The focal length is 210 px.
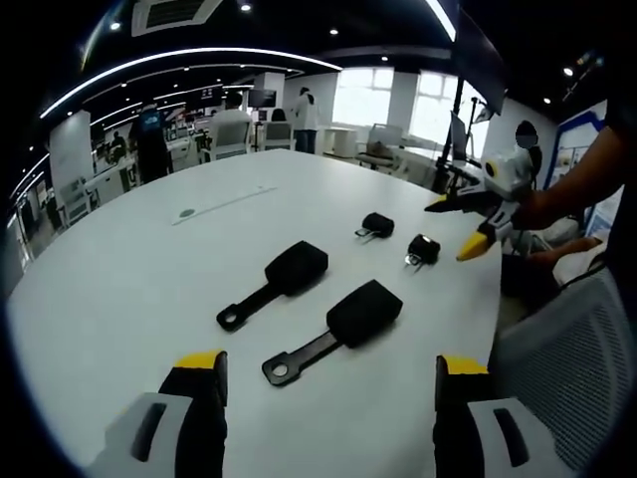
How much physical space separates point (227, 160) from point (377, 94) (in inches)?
182.58

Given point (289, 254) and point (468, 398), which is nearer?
point (468, 398)

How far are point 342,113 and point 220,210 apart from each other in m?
5.411

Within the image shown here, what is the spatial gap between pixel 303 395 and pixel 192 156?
3.315m

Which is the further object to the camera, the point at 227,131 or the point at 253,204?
the point at 227,131

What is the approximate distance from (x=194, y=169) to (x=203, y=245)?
0.696 m

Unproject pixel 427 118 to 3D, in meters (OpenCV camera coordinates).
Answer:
(2.072, -2.891, 3.338)

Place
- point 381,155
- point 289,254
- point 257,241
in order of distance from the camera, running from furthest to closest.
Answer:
point 381,155 → point 257,241 → point 289,254

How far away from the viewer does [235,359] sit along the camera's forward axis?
0.590 ft

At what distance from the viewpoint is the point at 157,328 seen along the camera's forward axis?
7.32 inches

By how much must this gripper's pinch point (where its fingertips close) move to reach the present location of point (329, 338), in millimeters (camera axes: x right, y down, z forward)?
(-1, 25, 90)

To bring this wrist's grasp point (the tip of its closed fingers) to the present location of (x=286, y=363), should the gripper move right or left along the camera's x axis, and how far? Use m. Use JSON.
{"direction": "left", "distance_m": 0.043}

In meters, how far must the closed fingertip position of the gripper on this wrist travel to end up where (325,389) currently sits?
0.082

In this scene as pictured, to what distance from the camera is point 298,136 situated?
3145 millimetres

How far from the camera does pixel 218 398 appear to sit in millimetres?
61

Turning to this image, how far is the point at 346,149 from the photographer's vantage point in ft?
13.560

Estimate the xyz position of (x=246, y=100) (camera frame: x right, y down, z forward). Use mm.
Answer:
(-1476, -2831, 2823)

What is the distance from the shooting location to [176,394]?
52 mm

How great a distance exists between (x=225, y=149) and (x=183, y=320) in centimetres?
240.1

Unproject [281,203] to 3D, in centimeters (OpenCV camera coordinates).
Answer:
(-10.9, -12.4, 47.3)

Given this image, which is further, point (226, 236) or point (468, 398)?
point (226, 236)

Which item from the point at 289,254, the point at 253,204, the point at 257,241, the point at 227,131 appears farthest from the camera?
the point at 227,131

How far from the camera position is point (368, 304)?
0.217m

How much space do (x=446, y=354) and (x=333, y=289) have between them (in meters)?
0.165

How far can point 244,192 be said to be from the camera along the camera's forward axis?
1.717 ft

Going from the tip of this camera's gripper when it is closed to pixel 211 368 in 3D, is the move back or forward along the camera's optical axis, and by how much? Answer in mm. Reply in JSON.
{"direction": "back", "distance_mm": 41}

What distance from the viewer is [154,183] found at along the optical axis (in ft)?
2.079
